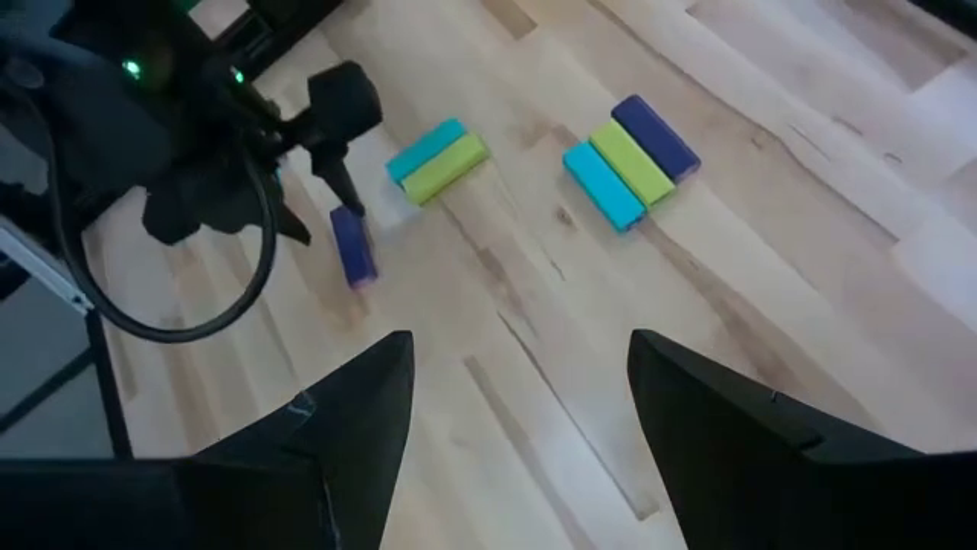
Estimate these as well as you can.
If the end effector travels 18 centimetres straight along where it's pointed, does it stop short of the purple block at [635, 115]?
Yep.

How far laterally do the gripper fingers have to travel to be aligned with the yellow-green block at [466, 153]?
2.8 centimetres left.

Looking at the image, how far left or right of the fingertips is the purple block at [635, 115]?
10.1 centimetres right.

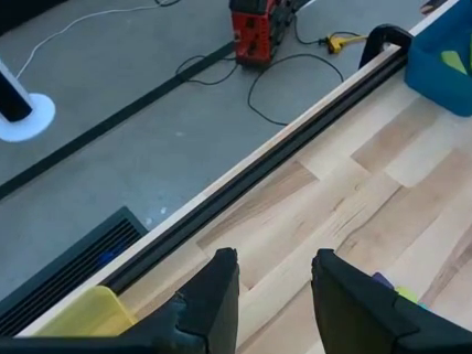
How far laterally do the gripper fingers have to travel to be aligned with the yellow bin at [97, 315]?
16.8 centimetres left.

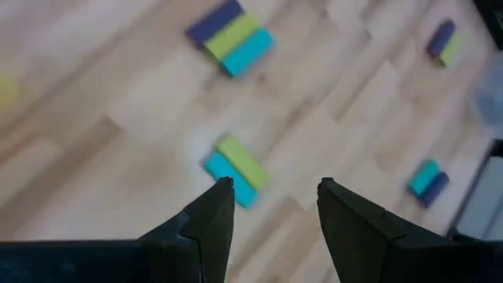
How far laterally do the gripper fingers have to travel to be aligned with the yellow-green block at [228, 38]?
4.1 centimetres left.

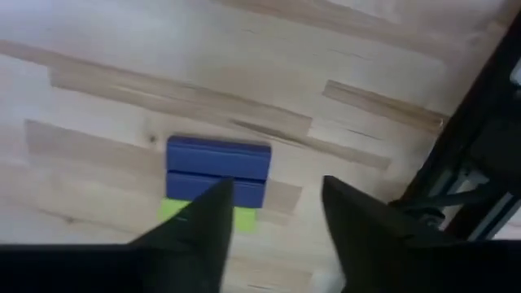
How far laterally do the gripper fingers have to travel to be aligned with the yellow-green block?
2.1 centimetres left.

